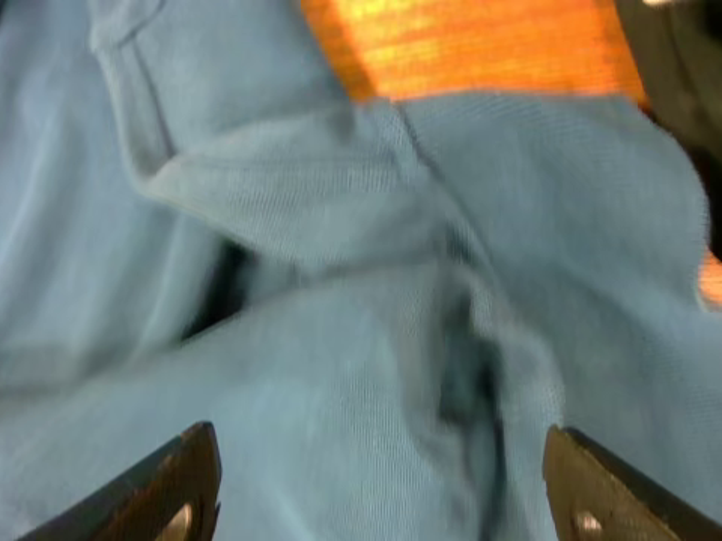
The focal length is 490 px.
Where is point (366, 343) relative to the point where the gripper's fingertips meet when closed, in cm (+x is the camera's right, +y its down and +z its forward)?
(-0.4, -1.2, 5.5)

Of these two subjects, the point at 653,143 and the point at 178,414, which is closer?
the point at 653,143

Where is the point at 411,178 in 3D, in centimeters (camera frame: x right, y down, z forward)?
(1.4, -2.5, 13.2)

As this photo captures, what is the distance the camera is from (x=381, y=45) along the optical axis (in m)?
0.17

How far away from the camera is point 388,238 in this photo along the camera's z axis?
0.14 metres

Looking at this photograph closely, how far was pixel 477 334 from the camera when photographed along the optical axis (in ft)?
0.49

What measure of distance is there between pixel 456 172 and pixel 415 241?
23 mm

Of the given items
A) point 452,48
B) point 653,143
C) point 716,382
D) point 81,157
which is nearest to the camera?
point 653,143

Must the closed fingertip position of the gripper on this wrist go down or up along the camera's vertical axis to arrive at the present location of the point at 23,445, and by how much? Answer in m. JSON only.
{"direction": "down", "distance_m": 0.036}

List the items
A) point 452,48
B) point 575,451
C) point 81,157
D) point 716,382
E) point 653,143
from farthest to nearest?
1. point 81,157
2. point 452,48
3. point 716,382
4. point 653,143
5. point 575,451

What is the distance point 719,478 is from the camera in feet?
0.47

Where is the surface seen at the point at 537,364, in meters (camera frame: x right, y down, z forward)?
(0.054, 0.029, 0.146)

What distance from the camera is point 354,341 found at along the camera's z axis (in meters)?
0.15

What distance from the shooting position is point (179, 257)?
19.9cm

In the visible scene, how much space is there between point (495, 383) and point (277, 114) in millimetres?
114

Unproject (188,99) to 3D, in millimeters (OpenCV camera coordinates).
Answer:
(-61, -61, 177)

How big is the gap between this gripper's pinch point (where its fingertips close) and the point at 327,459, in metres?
0.07

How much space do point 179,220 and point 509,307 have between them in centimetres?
13.2

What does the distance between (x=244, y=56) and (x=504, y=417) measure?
149 mm

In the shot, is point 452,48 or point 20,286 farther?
point 20,286

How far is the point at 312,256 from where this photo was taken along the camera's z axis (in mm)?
146

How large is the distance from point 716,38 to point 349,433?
0.16m

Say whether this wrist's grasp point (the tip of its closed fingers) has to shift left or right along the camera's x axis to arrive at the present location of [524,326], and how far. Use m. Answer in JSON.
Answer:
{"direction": "right", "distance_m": 0.044}

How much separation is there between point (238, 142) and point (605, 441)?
0.475 feet

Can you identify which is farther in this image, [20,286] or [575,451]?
[20,286]

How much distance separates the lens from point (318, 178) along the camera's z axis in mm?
134

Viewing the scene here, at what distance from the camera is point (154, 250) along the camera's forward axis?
0.20m
